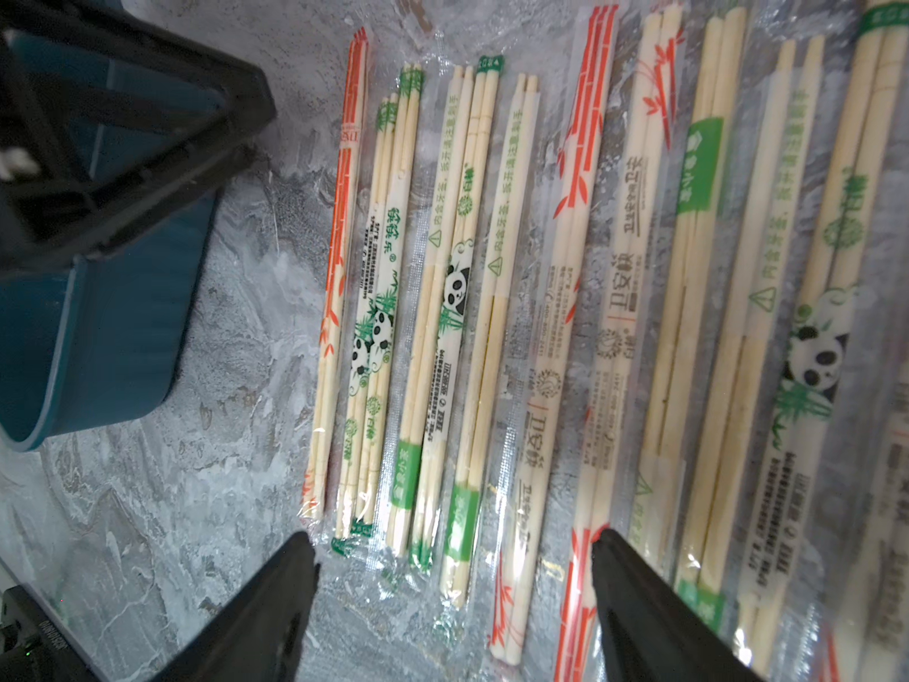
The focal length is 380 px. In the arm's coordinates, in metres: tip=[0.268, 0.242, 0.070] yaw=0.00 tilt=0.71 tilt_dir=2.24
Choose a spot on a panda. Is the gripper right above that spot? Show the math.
Panda: at (817, 351)
Going straight down, the gripper lands at: (526, 493)
Gap right in the image: about 0.084 m
Gap up in the image: about 0.048 m
Image right, in the arm's axes = (cos(yaw), sin(yaw)) = (cos(0.00), sin(0.00)) = (1.000, 0.000)
Image up, in the arm's axes = (-sin(yaw), cos(yaw)) = (0.000, 1.000)
Move = gap right * image right + gap up * image up = 0.084 * (1.000, 0.000) + 0.048 * (0.000, 1.000) = (0.084, 0.048) m
Target = tip + move = (0.268, 0.242) + (0.084, 0.048) = (0.352, 0.290) m
Distance to move = sqrt(0.084^2 + 0.048^2) = 0.097 m
Lined up (within 0.02 m)? 0.097 >= 0.02, so no
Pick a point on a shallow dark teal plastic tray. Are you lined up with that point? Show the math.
Shallow dark teal plastic tray: at (75, 339)
Going straight down, the gripper lands at: (526, 493)
Gap right in the image: about -0.223 m
Gap up in the image: about 0.055 m
Image right, in the arm's axes = (cos(yaw), sin(yaw)) = (cos(0.00), sin(0.00)) = (1.000, 0.000)
Image up, in the arm's axes = (-sin(yaw), cos(yaw)) = (0.000, 1.000)
Move = gap right * image right + gap up * image up = -0.223 * (1.000, 0.000) + 0.055 * (0.000, 1.000) = (-0.223, 0.055) m
Target = tip + move = (0.268, 0.242) + (-0.223, 0.055) = (0.045, 0.297) m
Distance to move = sqrt((-0.223)^2 + 0.055^2) = 0.230 m
Lined up (within 0.02 m)? 0.230 >= 0.02, so no
